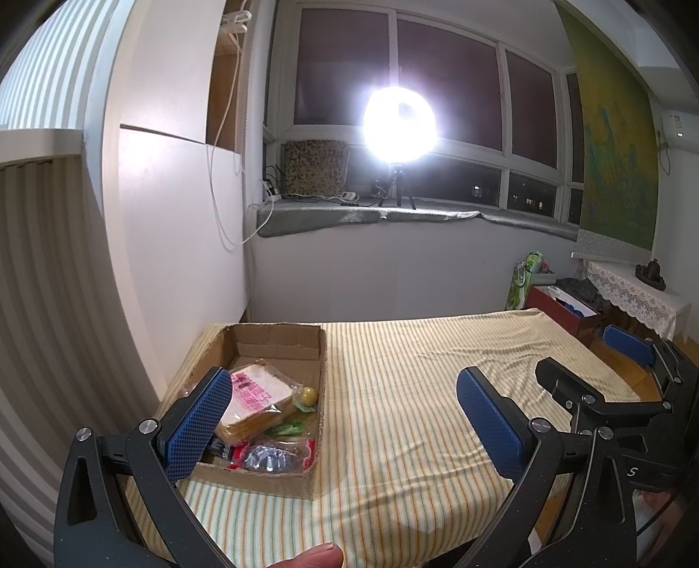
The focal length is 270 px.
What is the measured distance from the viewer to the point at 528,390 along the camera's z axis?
329 millimetres

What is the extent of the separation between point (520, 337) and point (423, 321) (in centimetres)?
22.1

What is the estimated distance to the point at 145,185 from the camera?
0.283 m

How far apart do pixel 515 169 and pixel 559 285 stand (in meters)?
1.084

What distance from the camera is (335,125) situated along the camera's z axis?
1354mm

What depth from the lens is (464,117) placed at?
1397 mm

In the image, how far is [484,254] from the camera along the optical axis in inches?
37.76

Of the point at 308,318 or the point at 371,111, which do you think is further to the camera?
the point at 308,318

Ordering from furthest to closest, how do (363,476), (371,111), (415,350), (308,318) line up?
(308,318) → (371,111) → (415,350) → (363,476)

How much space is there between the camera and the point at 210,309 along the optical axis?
570 millimetres

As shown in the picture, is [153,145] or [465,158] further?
[465,158]

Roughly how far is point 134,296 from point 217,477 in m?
0.244

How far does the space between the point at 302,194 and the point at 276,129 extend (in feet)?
1.422

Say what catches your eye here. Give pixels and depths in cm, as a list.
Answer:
- green packet (285, 430): 27.6 cm
- small round yellowish ball (309, 396): 31.1 cm
- shallow corrugated cardboard box (280, 340): 41.2 cm

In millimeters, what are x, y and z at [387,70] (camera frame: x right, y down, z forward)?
(274, -1370, 1237)

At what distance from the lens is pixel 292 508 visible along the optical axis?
19.0 cm

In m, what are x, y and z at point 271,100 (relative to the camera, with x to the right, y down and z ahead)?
(-0.420, -1.104, 1.237)

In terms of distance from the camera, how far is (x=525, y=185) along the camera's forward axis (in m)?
1.591
